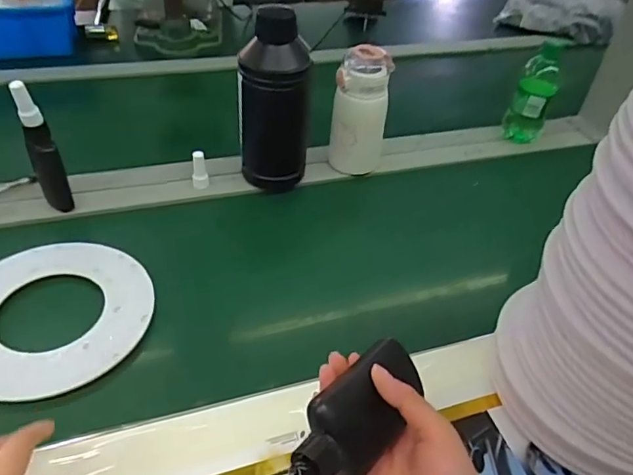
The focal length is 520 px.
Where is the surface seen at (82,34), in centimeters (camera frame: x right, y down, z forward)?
(-45.0, -39.1, 100.8)

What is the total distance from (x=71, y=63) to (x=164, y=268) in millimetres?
639

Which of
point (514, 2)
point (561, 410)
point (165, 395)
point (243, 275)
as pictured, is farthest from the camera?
point (514, 2)

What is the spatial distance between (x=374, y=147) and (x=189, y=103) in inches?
22.54

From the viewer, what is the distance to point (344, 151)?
0.723 meters

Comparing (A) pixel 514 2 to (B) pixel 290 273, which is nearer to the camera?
(B) pixel 290 273

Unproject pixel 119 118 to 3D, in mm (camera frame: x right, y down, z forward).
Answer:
(-417, -252, 1107)

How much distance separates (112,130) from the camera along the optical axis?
1116 mm

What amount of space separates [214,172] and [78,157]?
547 mm

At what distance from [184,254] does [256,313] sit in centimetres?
11.1

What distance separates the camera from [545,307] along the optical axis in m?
0.407

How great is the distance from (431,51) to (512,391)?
137.9cm

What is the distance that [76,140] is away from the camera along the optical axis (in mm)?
1087

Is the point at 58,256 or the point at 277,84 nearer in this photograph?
the point at 58,256

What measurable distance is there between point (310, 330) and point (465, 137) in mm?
474

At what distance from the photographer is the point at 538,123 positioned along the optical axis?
0.815 metres

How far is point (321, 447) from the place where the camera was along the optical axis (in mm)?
303

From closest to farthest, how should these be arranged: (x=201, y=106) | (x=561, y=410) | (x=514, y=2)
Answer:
(x=561, y=410) < (x=201, y=106) < (x=514, y=2)

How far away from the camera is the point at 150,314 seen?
52.7 centimetres

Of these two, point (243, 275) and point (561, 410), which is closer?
point (561, 410)

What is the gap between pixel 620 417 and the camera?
364 mm

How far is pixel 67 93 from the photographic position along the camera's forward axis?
1.015 m

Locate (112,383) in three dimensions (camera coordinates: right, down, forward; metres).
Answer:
(-0.192, 0.137, 0.492)
